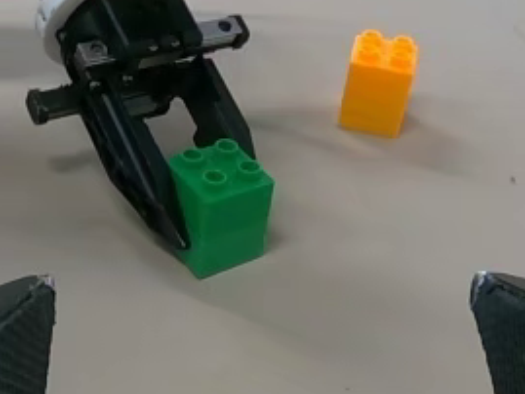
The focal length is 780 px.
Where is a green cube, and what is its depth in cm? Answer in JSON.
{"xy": [225, 188], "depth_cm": 28.1}
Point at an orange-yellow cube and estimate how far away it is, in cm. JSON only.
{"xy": [381, 69], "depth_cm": 36.0}
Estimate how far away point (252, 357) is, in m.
0.27
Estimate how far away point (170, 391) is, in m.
0.25
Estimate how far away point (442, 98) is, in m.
0.42
